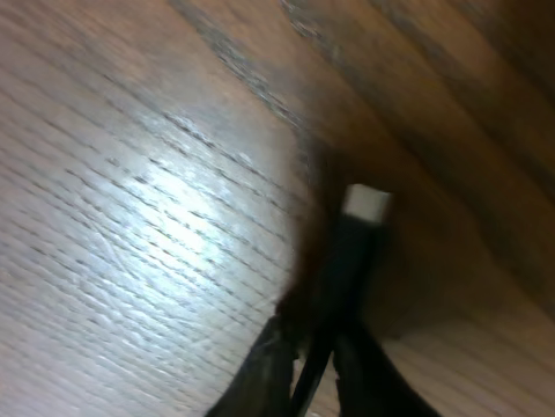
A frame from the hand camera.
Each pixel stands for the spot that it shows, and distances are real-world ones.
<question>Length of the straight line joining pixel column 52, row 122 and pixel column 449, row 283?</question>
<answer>Roughly 3.8 inches.</answer>
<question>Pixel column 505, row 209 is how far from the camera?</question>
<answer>Roughly 3.1 inches.</answer>
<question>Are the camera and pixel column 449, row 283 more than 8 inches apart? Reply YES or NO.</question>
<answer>NO.</answer>
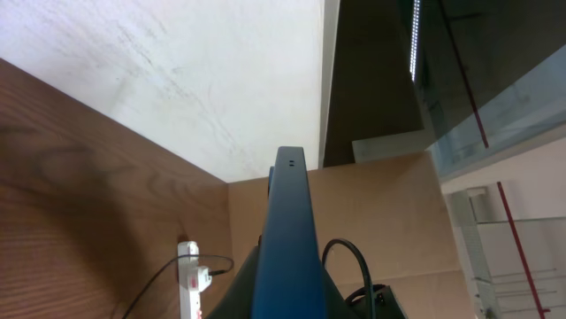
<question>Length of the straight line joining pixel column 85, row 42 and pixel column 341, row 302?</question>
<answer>Roughly 14.5 inches.</answer>
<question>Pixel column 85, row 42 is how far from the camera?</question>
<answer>Roughly 12.0 inches.</answer>
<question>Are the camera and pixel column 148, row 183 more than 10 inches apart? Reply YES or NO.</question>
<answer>YES.</answer>
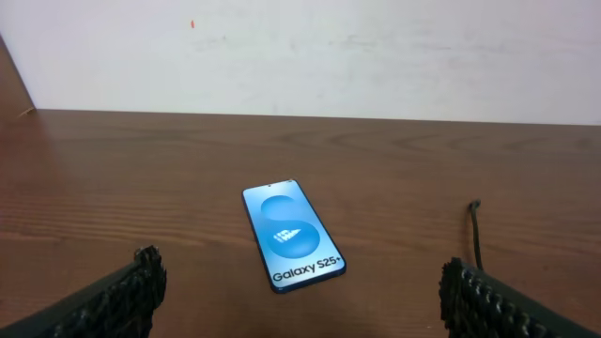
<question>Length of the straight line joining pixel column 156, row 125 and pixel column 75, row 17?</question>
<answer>Roughly 8.8 inches.</answer>
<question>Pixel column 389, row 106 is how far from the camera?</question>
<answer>Roughly 23.8 inches.</answer>
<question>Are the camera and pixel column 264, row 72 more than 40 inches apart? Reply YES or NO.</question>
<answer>NO.</answer>
